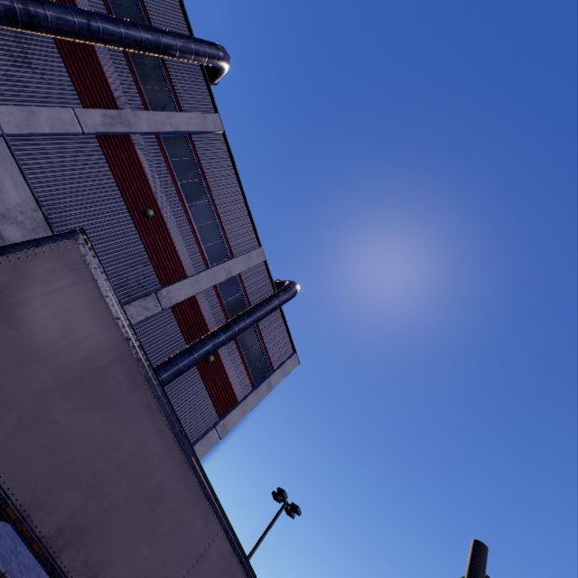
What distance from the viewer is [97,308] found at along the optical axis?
564cm

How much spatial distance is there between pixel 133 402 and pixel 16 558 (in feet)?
21.6

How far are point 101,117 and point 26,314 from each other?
11.2 m

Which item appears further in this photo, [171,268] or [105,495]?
[171,268]

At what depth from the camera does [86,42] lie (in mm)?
11117

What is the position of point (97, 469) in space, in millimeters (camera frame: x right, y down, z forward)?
(-3621, 3400, 5453)

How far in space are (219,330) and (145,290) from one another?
12.8ft

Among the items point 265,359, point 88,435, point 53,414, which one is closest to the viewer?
point 53,414

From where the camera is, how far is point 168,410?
6.48 m

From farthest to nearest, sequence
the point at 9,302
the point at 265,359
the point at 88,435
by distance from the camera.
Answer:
the point at 265,359
the point at 88,435
the point at 9,302

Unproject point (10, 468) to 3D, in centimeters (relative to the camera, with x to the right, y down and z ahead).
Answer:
(-445, 286, 462)

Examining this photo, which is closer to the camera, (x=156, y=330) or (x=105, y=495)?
(x=105, y=495)

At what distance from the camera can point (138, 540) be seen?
231 inches

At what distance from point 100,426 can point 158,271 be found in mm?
9571

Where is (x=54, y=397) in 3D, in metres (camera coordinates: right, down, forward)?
(-4.11, 1.91, 5.07)

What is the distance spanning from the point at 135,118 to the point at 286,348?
51.4 feet

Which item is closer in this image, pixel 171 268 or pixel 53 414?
pixel 53 414

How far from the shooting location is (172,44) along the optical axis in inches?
512

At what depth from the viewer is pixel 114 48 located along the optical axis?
12922mm

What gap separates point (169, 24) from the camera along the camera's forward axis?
1490 centimetres

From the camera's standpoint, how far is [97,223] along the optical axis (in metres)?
12.2

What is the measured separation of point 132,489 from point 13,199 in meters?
10.8

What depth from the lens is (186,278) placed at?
14.9 metres
